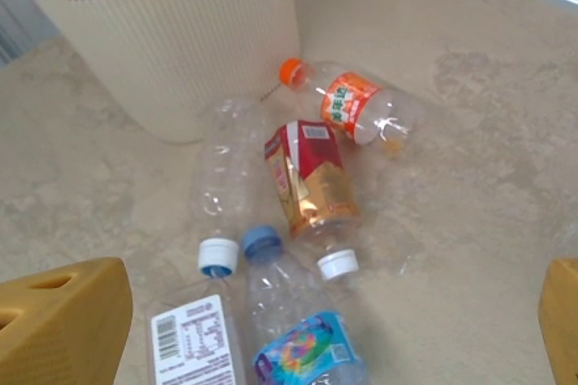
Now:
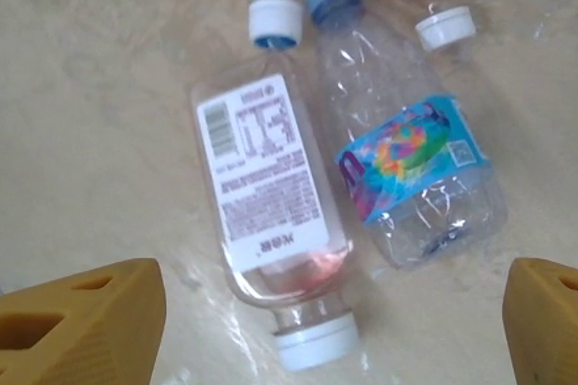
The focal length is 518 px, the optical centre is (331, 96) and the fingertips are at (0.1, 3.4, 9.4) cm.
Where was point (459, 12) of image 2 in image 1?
[347, 253]
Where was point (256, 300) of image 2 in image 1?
out of view
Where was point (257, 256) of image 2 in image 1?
out of view
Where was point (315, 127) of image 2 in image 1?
[239, 336]
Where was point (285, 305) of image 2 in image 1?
out of view
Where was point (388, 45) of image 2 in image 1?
[296, 275]
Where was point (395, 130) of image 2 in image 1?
[295, 336]
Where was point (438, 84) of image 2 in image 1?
[330, 305]
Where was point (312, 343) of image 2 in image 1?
out of view
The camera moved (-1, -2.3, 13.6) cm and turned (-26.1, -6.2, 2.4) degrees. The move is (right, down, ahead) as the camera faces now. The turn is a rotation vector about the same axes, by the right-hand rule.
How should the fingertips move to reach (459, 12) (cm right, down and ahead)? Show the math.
In image 1: (347, 253)
Lens distortion: small
Without the rotation = (347, 253) rotated by (26.1, 6.2, -2.4) degrees = (405, 10)
Parallax in x = 405 - 459 = -54 px
Pixels from centre = 405 - 331 = 74 px
Depth = (focal length * move right - pixels from centre * move ahead) / parallax = (518 * (-1) - 74 * 13.6) / (-54) = (-518 - 1006.4) / (-54) = -1524.4 / (-54) = 28.2 cm
Right of the camera = (x - centre x) * depth / focal length = (459 - 331) * 28.2 / 518 = 7.0 cm
Down from the camera = (y - centre y) * depth / focal length = (12 - 96) * 28.2 / 518 = -4.6 cm
Offset = (right, down, depth) - fingertips = (7.0, -4.6, 28.2) - (0.1, 3.4, 9.4) = (6.9, -8.0, 18.8) cm
Between the fingers? no
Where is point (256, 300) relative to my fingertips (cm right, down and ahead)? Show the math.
In image 1: out of view, so can't triangulate
Estimated depth ≈ 24.8 cm
Right of the camera = (x - centre x) * depth / focal length = (256 - 331) * 24.8 / 518 = -3.6 cm
Down from the camera = (y - centre y) * depth / focal length = (300 - 96) * 24.8 / 518 = 9.8 cm
Offset = (right, down, depth) - fingertips = (-3.6, 9.8, 24.8) - (0.1, 3.4, 9.4) = (-3.7, 6.4, 15.4) cm
Between the fingers? no
